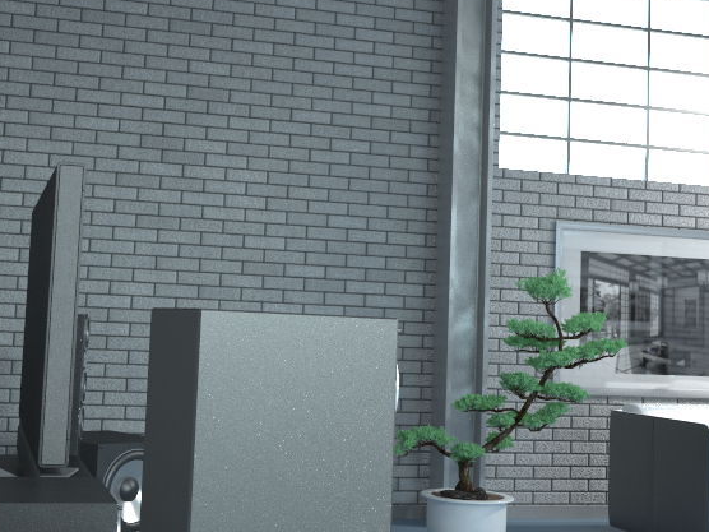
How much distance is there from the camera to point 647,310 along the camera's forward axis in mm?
6890

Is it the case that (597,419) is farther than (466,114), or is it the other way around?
(597,419)

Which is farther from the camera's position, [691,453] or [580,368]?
[580,368]

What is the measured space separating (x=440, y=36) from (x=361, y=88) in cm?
59

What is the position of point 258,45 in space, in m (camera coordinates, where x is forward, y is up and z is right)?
(6.20, 1.22, -0.53)

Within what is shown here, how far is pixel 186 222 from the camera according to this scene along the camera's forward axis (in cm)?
603

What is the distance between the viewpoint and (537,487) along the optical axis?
21.8 feet

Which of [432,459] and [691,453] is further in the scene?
[432,459]

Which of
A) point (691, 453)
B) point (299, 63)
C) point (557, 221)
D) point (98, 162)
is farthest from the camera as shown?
point (557, 221)

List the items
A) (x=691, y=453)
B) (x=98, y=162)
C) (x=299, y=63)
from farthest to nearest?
1. (x=299, y=63)
2. (x=98, y=162)
3. (x=691, y=453)

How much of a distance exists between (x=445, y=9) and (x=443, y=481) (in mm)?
2628

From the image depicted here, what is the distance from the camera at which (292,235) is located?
6.22 m

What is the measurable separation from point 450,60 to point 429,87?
25 cm

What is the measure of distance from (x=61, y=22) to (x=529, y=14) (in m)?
2.85

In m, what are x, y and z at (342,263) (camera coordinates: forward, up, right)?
(6.31, 0.02, -0.07)

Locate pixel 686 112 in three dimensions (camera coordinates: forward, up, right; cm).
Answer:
(728, 98, 211)

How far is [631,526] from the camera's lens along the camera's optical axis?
596cm

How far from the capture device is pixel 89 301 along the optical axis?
5.86m

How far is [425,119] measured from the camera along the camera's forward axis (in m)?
6.50

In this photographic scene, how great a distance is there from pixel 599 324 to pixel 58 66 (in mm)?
3044

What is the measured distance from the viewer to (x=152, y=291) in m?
5.96

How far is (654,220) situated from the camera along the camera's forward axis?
22.8 feet

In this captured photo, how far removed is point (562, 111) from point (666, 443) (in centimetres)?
226
